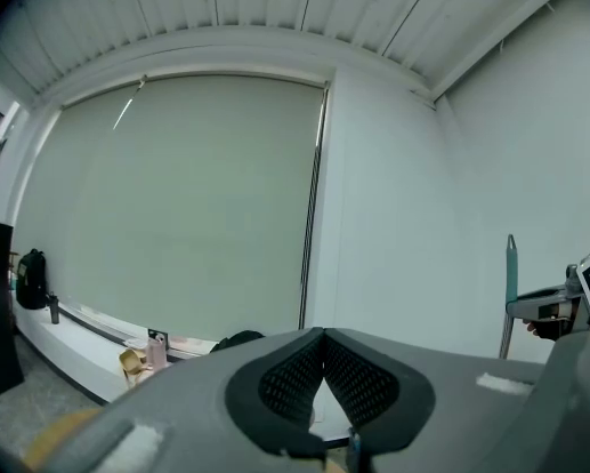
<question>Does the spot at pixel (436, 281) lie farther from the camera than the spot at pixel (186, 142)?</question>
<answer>no</answer>
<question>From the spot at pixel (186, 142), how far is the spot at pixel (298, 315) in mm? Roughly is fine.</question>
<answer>approx 1290 millimeters</answer>
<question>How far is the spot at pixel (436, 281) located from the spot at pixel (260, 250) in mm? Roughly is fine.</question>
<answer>approx 1043 millimeters</answer>
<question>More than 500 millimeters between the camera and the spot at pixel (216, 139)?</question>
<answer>yes</answer>
